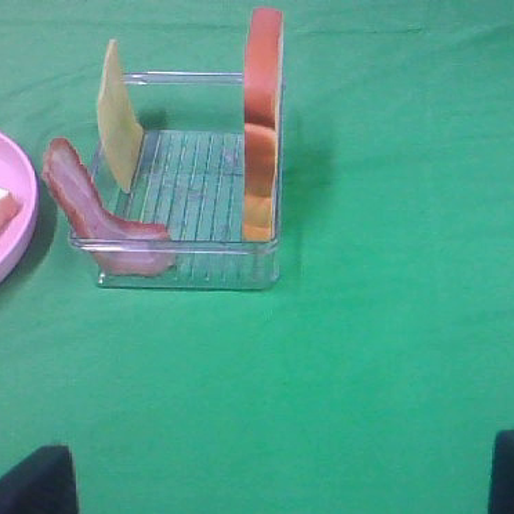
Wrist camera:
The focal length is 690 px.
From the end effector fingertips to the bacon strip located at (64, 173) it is 13.9 inches.
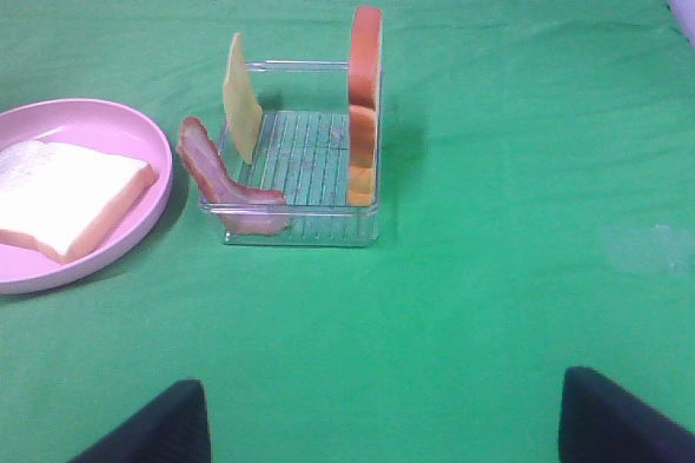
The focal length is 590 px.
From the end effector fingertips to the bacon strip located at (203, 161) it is 14.1 inches.
